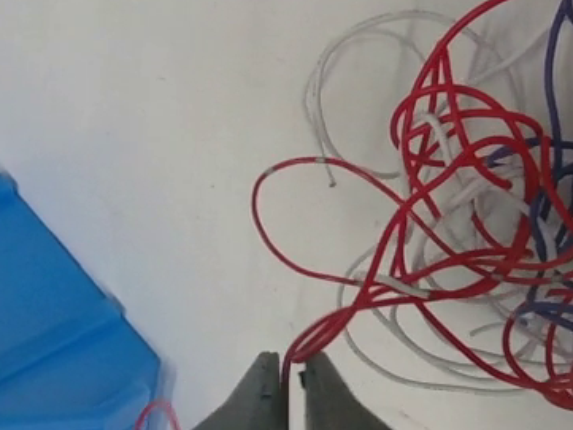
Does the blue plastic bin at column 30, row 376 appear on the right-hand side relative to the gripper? no
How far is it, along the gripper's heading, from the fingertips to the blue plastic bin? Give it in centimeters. 11.0 centimetres
